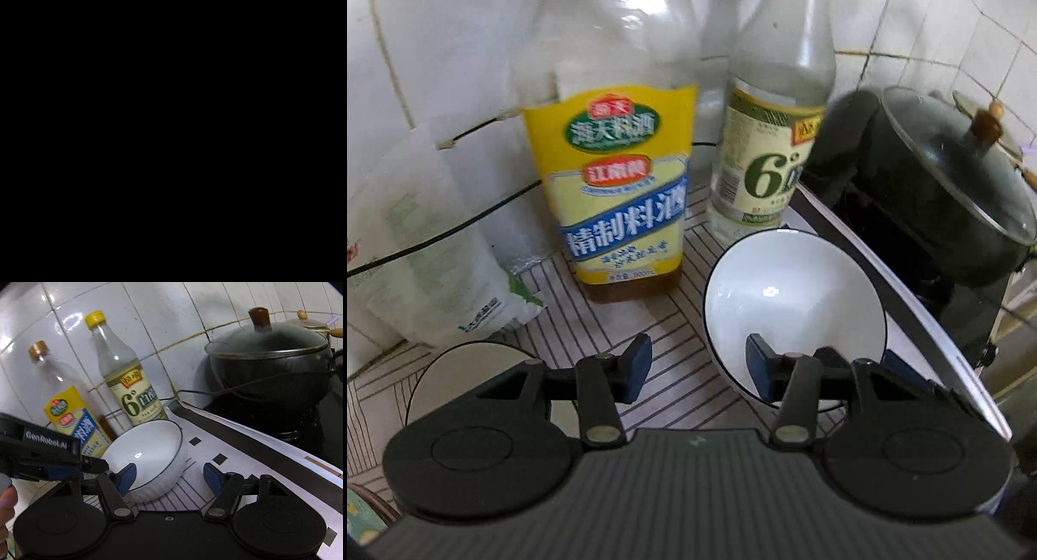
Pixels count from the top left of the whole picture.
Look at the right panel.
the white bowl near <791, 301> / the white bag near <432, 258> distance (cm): 22.1
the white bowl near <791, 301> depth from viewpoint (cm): 19.7
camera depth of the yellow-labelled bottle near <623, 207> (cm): 15.6
